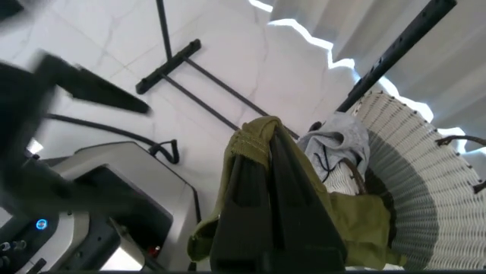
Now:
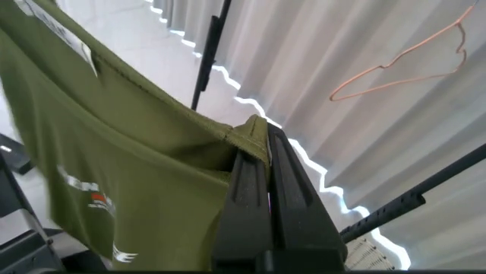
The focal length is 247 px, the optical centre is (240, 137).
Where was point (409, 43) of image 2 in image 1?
out of view
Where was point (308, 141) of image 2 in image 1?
[307, 15]
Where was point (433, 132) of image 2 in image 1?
out of view
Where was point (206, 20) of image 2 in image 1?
out of view
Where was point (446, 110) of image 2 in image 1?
out of view
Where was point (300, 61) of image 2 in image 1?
out of view
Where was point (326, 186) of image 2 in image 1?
[334, 60]
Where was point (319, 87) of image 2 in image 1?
out of view
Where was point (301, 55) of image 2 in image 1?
out of view
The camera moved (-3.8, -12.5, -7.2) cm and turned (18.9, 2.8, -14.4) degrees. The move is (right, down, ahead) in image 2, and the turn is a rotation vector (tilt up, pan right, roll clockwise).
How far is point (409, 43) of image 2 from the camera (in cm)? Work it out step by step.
Same point in image 1: out of view, so can't triangulate
Depth ≈ 98.5 cm
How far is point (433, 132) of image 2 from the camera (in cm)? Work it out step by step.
Same point in image 1: out of view, so can't triangulate
Depth ≈ 102.4 cm
